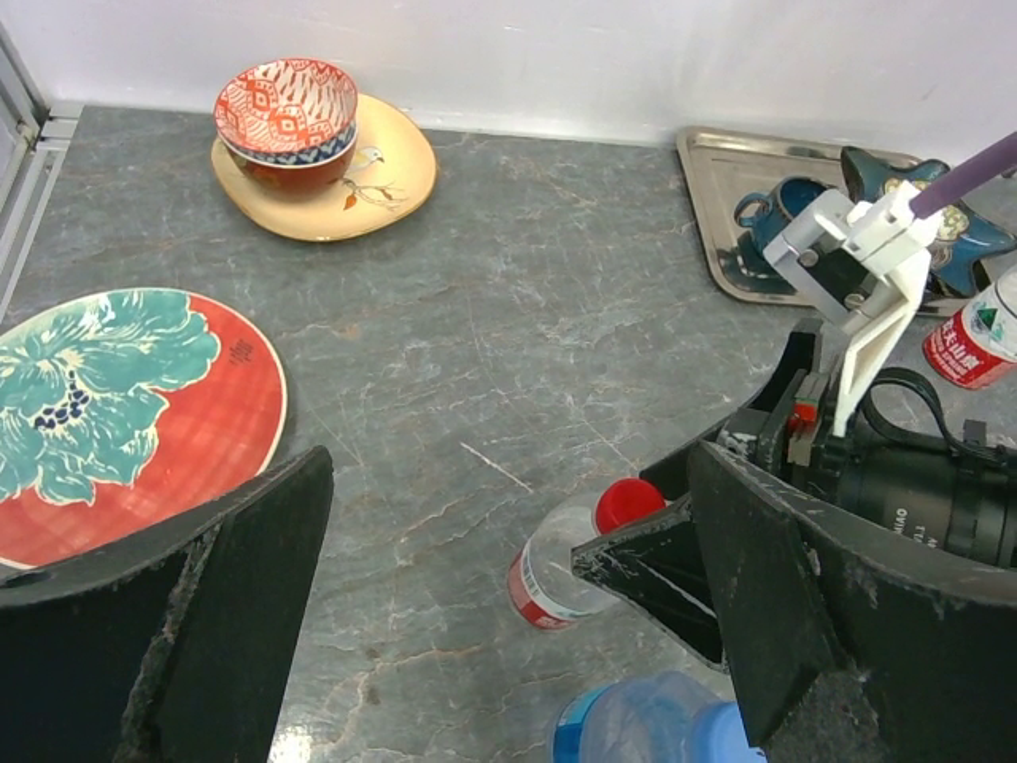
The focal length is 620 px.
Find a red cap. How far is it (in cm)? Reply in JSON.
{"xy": [630, 499], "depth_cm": 29.1}
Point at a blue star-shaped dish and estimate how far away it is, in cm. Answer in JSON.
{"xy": [970, 239], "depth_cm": 66.8}
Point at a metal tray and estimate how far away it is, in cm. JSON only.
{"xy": [728, 166], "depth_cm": 72.0}
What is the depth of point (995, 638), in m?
0.055
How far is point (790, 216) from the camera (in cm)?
59.3
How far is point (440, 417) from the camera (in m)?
0.493
